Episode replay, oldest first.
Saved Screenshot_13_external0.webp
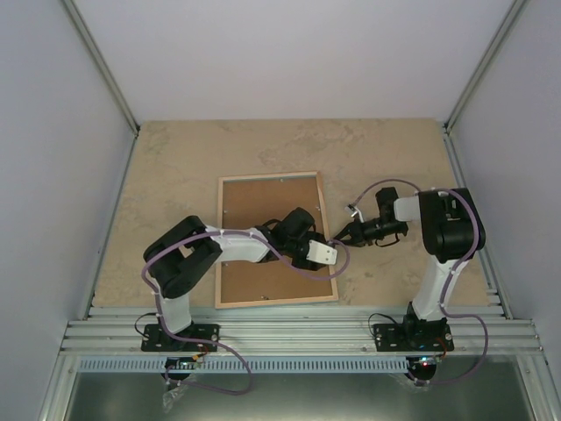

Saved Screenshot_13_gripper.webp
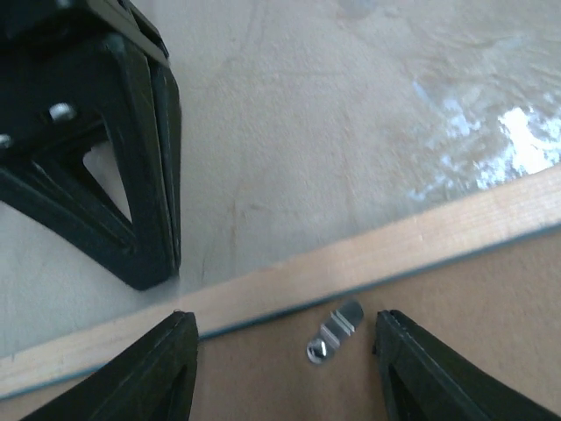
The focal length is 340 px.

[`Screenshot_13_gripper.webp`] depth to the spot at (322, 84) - 13.7 cm
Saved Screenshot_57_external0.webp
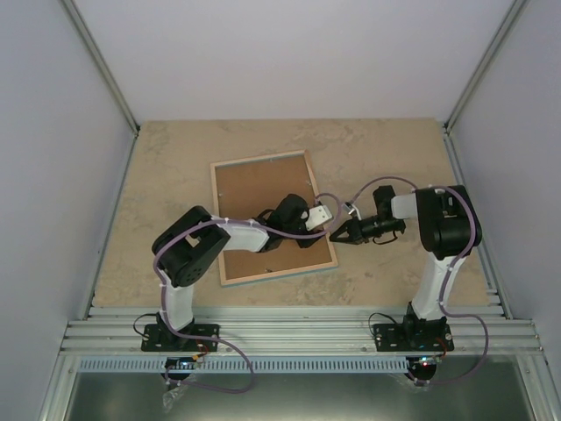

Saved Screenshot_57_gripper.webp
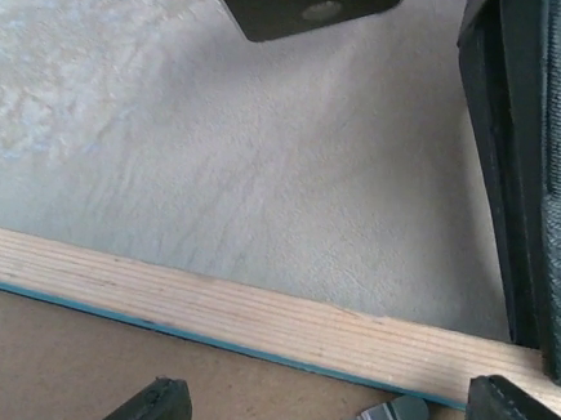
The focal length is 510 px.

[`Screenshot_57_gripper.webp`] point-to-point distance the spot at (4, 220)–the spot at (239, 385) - 9.8 cm
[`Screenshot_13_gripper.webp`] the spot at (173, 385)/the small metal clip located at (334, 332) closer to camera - the spot at (173, 385)
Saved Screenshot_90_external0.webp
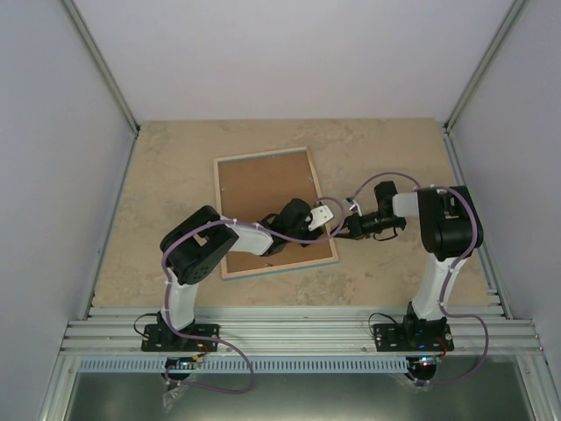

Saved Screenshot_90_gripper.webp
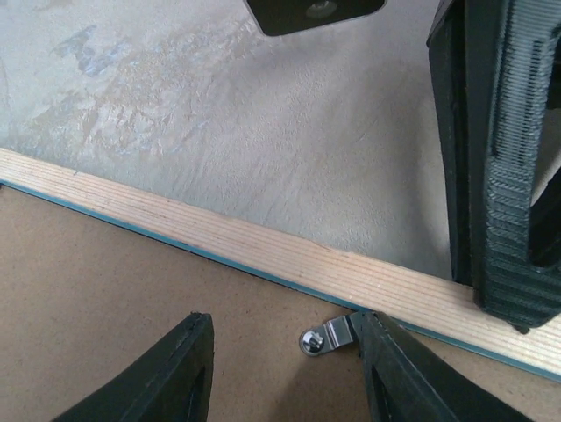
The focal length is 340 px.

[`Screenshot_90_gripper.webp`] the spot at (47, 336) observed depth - 13.4 cm
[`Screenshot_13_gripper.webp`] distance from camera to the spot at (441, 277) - 10.1 cm
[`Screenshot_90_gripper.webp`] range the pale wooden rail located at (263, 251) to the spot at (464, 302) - 6.1 cm
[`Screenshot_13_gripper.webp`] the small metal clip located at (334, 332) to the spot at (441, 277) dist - 3.6 cm
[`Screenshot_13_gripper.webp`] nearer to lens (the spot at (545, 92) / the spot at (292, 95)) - the spot at (545, 92)
